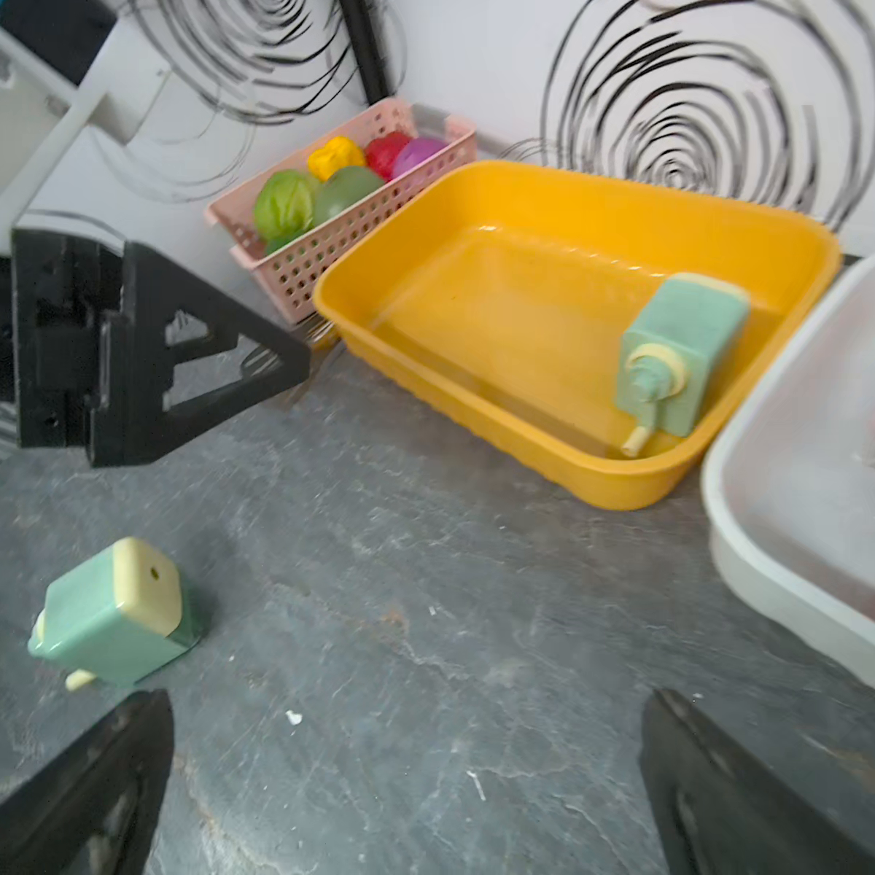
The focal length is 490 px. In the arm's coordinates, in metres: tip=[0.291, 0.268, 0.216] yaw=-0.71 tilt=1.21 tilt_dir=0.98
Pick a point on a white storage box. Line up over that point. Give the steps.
White storage box: pixel (819, 526)
Where the gripper would land: (523, 830)
Offset right in the image: about 0.188 m
Offset up in the image: about 0.128 m
Image right, in the arm's axes = (cos(yaw), sin(yaw)) = (cos(-0.71), sin(-0.71)) = (0.758, -0.652)
Image up, in the arm's axes = (-sin(yaw), cos(yaw)) = (0.652, 0.758)
Move = offset right * image right + offset up * image up = 0.188 * (0.758, -0.652) + 0.128 * (0.652, 0.758) = (0.226, -0.026) m
New position = tip + move = (0.291, 0.268) + (0.226, -0.026) = (0.517, 0.242) m
Distance to move = sqrt(0.226^2 + (-0.026)^2) = 0.227 m
Lined up to begin with (within 0.02 m)? 0.227 >= 0.02, so no
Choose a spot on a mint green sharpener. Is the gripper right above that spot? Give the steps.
Mint green sharpener: pixel (114, 624)
Where the gripper would land: (523, 830)
Offset right in the image: about -0.225 m
Offset up in the image: about 0.090 m
Image right, in the arm's axes = (cos(yaw), sin(yaw)) = (cos(-0.71), sin(-0.71)) = (0.758, -0.652)
Image up, in the arm's axes = (-sin(yaw), cos(yaw)) = (0.652, 0.758)
Move = offset right * image right + offset up * image up = -0.225 * (0.758, -0.652) + 0.090 * (0.652, 0.758) = (-0.112, 0.215) m
New position = tip + move = (0.291, 0.268) + (-0.112, 0.215) = (0.179, 0.483) m
Distance to move = sqrt((-0.112)^2 + 0.215^2) = 0.242 m
Lined up (within 0.02 m)? 0.242 >= 0.02, so no
